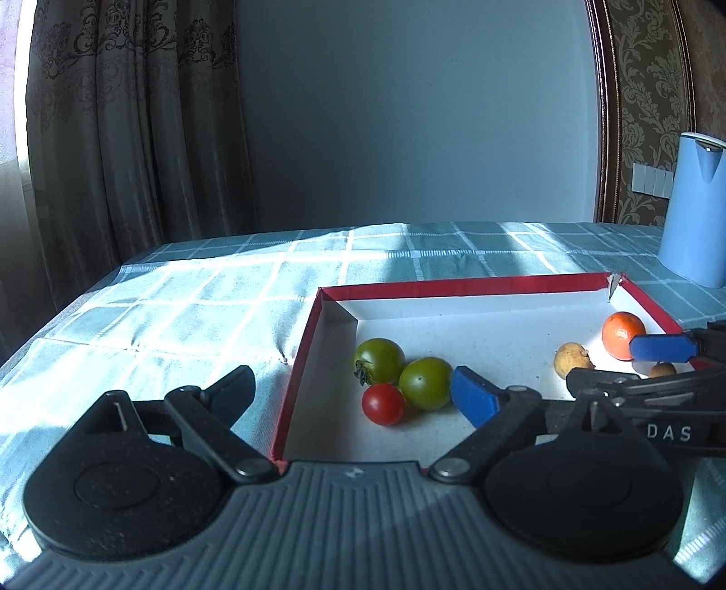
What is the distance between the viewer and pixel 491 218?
1039 mm

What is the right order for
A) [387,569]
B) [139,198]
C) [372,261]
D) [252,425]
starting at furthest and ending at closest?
[139,198] > [372,261] > [252,425] > [387,569]

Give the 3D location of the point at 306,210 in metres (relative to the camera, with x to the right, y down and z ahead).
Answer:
(-0.175, -0.282, 1.219)

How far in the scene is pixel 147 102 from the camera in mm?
720

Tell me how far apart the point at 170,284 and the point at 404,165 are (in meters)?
0.854

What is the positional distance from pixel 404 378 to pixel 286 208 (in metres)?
1.131

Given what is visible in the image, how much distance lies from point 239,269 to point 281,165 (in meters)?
0.844

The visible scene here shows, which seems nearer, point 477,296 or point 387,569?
point 387,569

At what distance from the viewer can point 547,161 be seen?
0.888m

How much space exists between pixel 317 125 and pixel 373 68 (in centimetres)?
28.0

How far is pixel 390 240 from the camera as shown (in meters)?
0.509

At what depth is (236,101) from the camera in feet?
3.533

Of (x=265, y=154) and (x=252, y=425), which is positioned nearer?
(x=252, y=425)

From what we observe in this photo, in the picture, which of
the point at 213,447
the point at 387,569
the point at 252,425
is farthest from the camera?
the point at 252,425

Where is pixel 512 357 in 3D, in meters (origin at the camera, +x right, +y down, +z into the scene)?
(0.126, 0.056, 0.242)

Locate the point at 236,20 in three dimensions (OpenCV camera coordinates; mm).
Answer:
(-450, -1027, 944)

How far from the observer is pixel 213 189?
1.075 meters

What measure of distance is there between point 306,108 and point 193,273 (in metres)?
0.851

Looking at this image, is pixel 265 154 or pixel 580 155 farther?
pixel 265 154

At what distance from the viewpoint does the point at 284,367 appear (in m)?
0.255

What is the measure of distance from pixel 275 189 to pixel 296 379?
1.125 metres

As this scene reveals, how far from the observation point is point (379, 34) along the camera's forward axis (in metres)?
0.872

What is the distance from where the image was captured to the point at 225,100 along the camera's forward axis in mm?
1059
